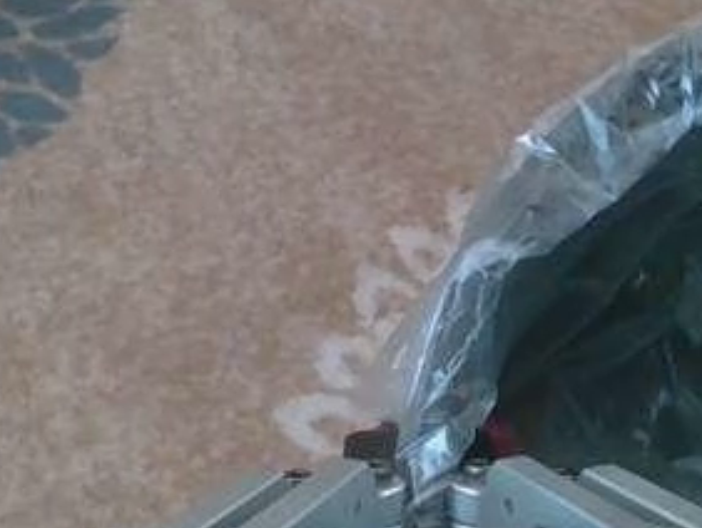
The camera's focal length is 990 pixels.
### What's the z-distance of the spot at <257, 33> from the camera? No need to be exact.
69 cm

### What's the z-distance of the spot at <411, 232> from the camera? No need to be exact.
62 cm

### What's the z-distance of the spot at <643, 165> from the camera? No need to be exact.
19 cm

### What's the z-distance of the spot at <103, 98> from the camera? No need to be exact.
66 cm

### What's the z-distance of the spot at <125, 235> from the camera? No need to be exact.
60 cm

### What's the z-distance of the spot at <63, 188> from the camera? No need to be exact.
62 cm

